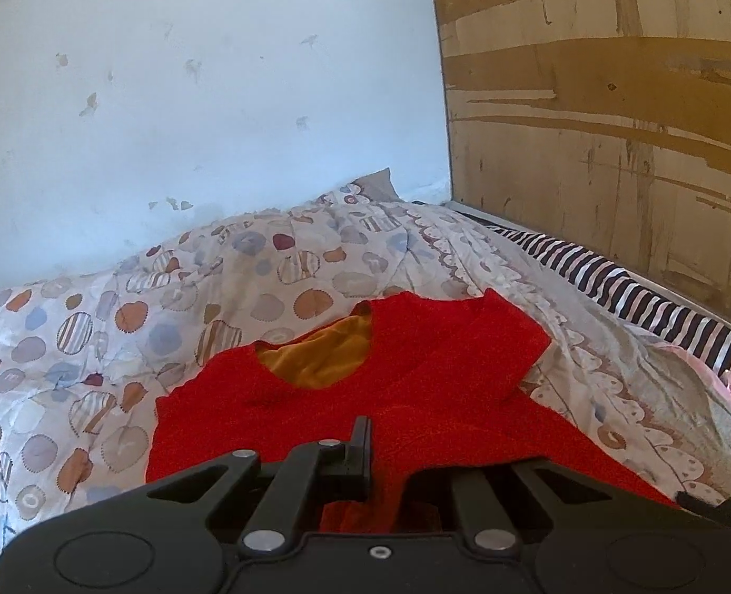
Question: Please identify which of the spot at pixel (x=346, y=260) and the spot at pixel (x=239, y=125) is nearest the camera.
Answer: The spot at pixel (x=346, y=260).

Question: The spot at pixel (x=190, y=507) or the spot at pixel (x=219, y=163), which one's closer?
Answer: The spot at pixel (x=190, y=507).

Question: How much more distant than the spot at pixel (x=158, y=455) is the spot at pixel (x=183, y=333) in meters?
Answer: The spot at pixel (x=183, y=333) is farther by 0.191 m.

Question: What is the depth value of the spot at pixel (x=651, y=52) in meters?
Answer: Roughly 0.600 m from the viewpoint.

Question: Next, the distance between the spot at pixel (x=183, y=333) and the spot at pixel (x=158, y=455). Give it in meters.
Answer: I get 0.228 m.

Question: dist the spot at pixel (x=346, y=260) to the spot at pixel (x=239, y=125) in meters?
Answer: It comes to 0.938 m.

